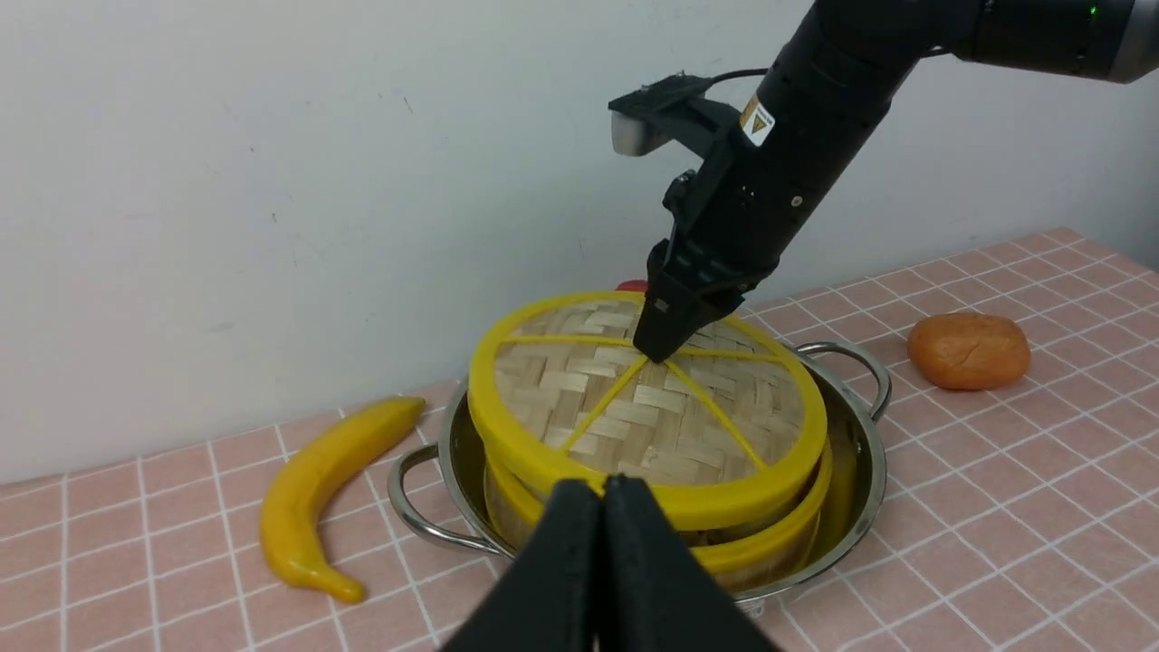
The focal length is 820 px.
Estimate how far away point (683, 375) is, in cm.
49.3
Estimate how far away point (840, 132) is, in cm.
35.8
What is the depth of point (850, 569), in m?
0.513
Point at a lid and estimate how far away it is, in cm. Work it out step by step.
Pixel: (702, 422)
Edge pixels: (471, 365), (821, 451)
Apparent span = √((821 − 471)² + (451 − 365)²) = 360 px
Actual span ≈ 20.7 cm
Depth = focal length × actual span ÷ apparent span = 820 × 20.7 ÷ 360 = 47.1 cm
